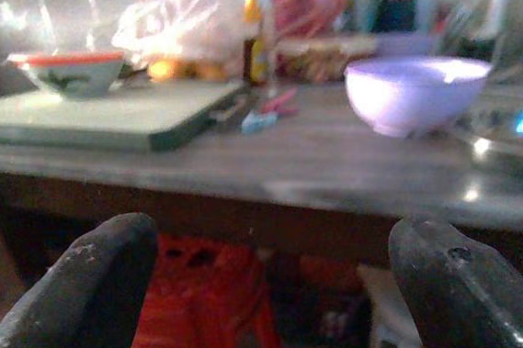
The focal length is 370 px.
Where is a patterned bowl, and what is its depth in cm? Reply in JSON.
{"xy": [66, 71], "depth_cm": 49.3}
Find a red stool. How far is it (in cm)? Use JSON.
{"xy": [213, 297], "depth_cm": 56.5}
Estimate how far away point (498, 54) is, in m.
0.664
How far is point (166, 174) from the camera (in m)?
0.341
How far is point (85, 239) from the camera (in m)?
0.077
